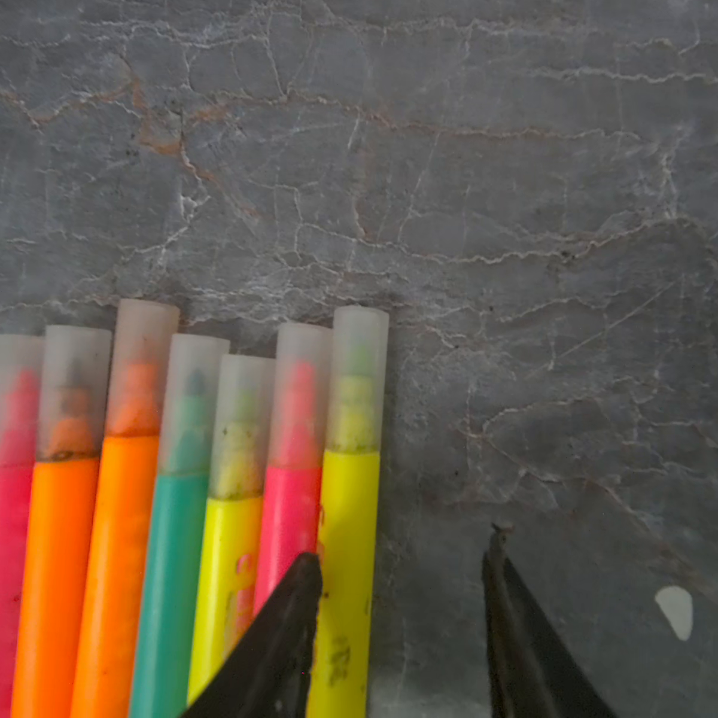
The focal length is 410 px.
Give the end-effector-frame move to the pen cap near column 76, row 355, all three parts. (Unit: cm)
8.9 to the left, 3.3 up, 4.1 forward
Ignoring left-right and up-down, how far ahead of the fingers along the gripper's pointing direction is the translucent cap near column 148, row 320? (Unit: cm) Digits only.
4.3
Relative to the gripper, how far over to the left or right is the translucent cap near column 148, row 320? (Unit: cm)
6.8 to the left
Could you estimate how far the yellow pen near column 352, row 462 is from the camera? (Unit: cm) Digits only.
10.3
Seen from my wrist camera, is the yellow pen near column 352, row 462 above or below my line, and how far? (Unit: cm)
1.6 up
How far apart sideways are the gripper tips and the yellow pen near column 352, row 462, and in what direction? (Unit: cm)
1.0 to the left
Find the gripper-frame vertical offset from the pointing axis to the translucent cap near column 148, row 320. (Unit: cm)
4.2 up
